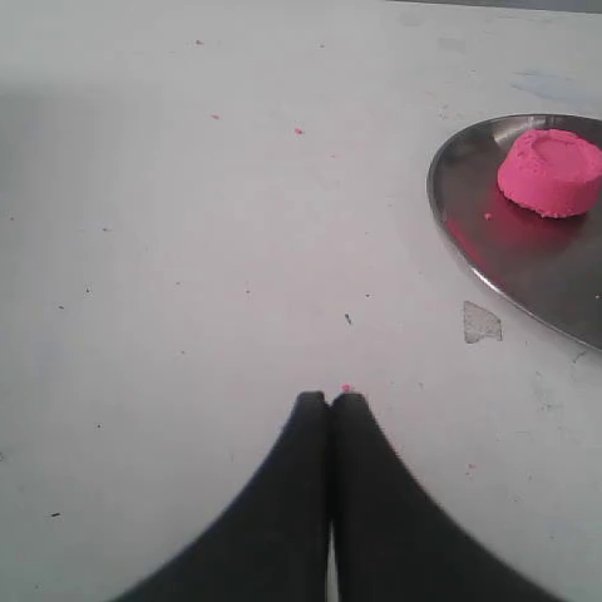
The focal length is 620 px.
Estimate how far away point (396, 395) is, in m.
0.291
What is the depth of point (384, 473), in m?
0.086
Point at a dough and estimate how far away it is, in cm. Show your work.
Pixel: (553, 172)
Edges: (508, 150), (597, 195)
Apparent size = √((597 − 508)² + (195 − 150)²) = 100 px
Actual size ≈ 6.3 cm
Distance from the camera = focal length × actual size ÷ apparent size = 620 × 6.3 ÷ 100 = 39.1 cm
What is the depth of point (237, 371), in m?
0.288
